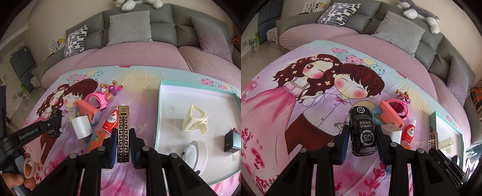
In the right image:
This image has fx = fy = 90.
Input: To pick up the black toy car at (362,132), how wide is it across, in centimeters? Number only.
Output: 3.0
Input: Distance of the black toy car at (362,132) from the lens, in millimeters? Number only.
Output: 102
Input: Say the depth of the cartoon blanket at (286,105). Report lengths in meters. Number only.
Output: 0.148
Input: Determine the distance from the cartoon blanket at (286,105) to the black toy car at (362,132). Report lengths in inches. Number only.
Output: 6.6
